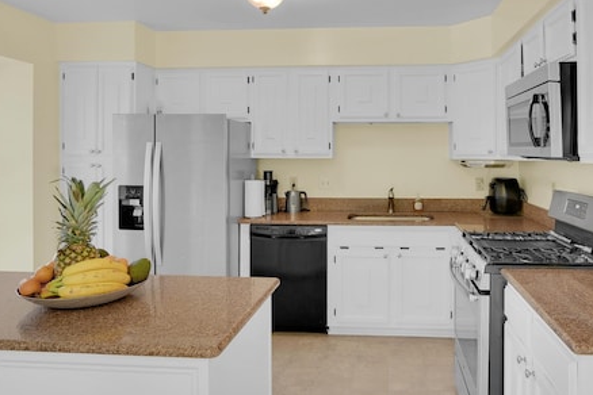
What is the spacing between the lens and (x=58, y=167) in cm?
457

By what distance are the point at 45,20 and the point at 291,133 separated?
218 centimetres

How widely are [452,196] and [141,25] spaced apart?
3059 millimetres

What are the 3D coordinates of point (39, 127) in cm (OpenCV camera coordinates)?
(-200, -55, 432)

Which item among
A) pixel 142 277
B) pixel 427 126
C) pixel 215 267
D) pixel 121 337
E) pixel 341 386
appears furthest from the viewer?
pixel 427 126

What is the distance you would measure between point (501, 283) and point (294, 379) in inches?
64.1

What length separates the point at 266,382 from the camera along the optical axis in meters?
2.21

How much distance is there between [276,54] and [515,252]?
109 inches

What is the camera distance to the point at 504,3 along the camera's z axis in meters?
3.82

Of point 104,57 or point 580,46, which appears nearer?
point 580,46

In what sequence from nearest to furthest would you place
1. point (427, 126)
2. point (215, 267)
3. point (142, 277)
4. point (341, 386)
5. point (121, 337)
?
point (121, 337)
point (142, 277)
point (341, 386)
point (215, 267)
point (427, 126)

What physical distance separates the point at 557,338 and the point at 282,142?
10.8 feet

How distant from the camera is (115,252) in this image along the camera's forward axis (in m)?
4.28

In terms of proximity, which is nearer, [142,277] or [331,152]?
[142,277]

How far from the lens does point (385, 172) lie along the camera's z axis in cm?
504

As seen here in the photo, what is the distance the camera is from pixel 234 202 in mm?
4371

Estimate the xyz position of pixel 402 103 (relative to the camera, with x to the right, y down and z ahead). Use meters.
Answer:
(0.89, -0.79, 4.64)

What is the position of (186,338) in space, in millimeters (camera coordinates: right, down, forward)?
(-307, 393, 1559)

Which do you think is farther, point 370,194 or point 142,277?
point 370,194

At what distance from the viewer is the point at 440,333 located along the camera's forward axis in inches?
173

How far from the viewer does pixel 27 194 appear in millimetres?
4236

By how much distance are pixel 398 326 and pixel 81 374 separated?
126 inches

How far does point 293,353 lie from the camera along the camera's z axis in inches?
160
